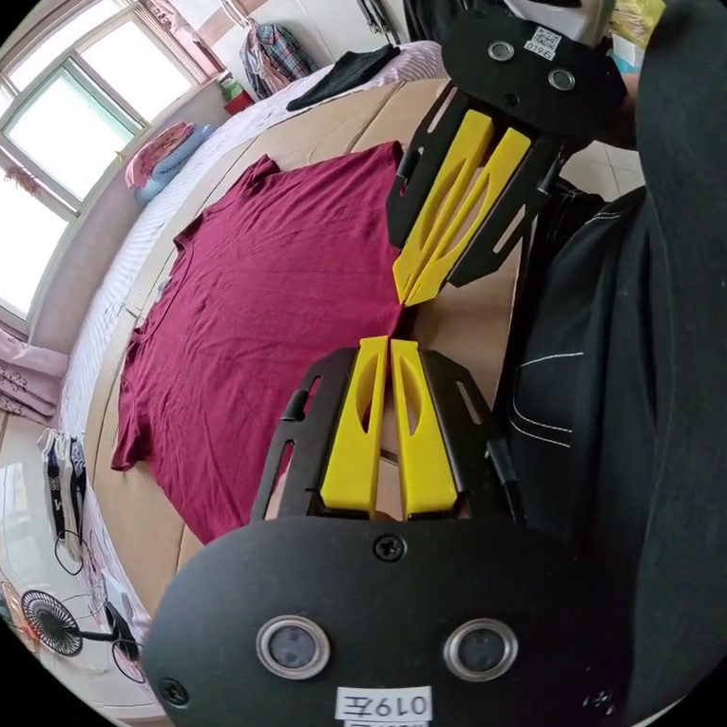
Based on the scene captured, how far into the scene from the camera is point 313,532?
52mm

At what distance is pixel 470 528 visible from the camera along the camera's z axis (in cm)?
5.0

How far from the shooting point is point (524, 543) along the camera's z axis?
0.149 feet

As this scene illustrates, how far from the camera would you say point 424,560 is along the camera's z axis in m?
0.05

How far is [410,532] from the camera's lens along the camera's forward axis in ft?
0.17

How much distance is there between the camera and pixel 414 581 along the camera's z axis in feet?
0.14

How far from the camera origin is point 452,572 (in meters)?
0.04
